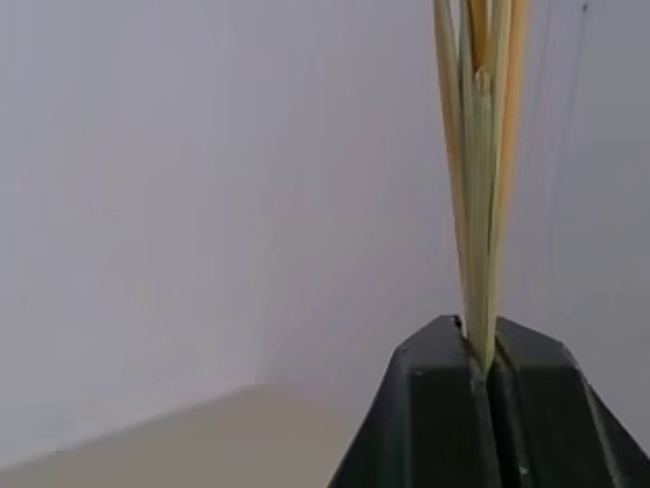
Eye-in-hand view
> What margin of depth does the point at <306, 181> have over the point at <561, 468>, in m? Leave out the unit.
0.825
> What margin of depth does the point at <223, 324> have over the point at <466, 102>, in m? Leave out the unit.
0.740
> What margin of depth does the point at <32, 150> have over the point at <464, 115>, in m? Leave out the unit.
0.530
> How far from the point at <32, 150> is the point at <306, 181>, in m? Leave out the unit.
0.336
